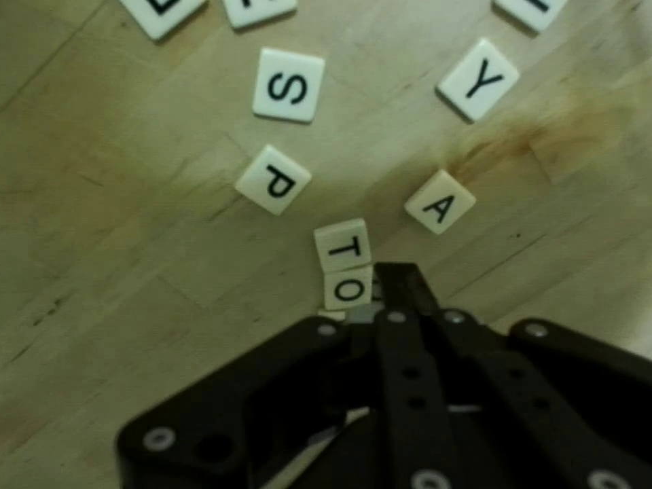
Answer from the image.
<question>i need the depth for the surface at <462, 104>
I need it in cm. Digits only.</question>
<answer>15.7</answer>
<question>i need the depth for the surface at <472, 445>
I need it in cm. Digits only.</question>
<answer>8.8</answer>
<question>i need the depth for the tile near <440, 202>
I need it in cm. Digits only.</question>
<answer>17.7</answer>
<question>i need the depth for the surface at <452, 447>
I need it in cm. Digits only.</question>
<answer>7.6</answer>
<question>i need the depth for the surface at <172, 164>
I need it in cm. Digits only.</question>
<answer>15.6</answer>
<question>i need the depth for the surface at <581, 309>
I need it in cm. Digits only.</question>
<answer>22.7</answer>
